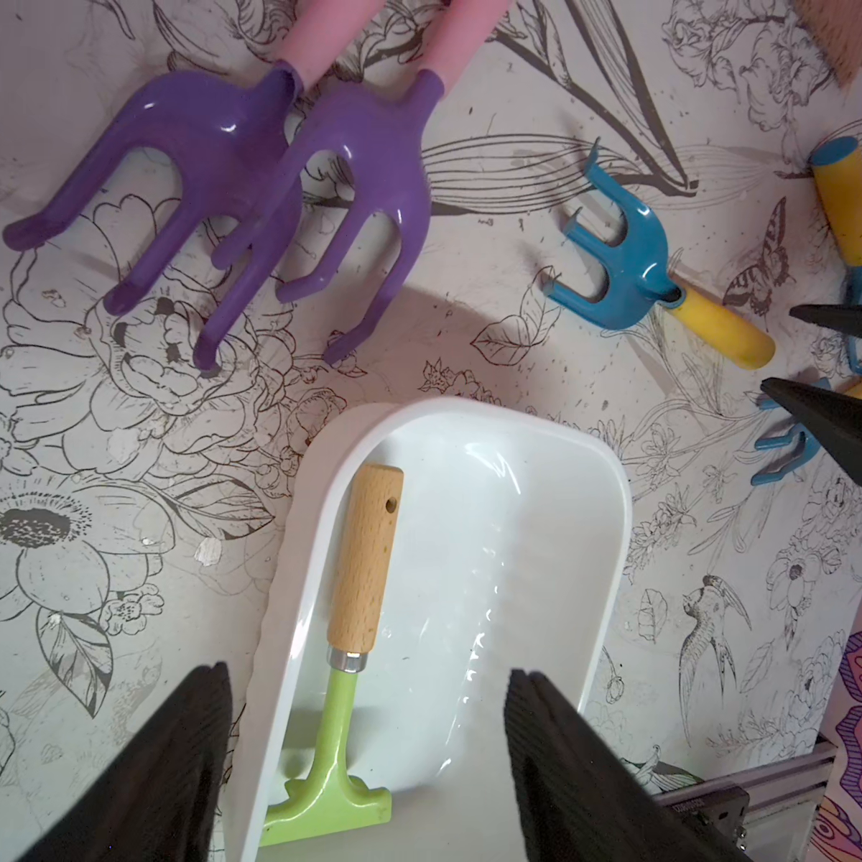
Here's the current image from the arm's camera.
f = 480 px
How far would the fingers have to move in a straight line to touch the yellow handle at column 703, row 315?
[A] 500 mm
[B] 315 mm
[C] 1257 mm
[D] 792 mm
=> B
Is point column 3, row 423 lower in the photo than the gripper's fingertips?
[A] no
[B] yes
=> A
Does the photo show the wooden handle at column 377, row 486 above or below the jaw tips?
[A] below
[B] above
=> B
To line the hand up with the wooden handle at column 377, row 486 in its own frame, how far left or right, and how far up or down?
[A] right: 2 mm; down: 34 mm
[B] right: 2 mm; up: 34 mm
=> A
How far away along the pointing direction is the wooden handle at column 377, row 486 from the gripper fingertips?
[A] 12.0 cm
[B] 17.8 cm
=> A
